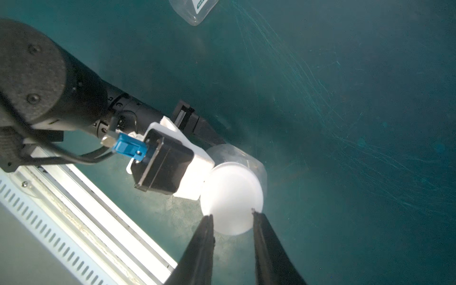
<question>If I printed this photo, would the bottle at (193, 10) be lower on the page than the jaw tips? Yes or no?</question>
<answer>No.</answer>
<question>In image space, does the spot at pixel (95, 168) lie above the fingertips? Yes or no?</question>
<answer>Yes.</answer>
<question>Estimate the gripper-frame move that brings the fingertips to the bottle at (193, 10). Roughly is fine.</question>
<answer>It's 0.06m to the left, 0.14m up and 0.27m forward.</answer>
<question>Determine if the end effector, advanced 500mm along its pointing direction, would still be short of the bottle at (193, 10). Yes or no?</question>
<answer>No</answer>
